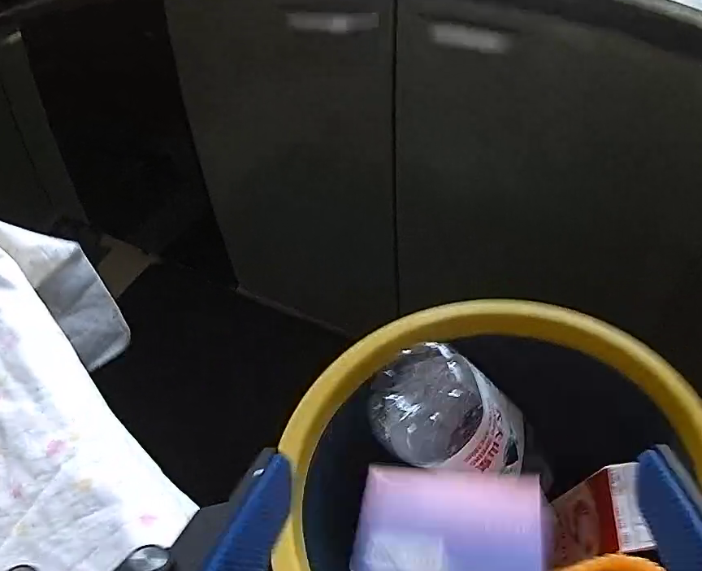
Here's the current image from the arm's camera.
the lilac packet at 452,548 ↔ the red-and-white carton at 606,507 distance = 11.1 centimetres
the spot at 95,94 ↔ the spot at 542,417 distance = 101.7 centimetres
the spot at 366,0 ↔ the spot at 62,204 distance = 127.3 centimetres
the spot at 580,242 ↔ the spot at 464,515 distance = 47.8 centimetres
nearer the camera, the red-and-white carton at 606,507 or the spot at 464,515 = the spot at 464,515
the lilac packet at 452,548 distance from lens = 17.7 centimetres
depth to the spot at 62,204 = 137.7 centimetres
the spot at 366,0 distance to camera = 50.0 centimetres
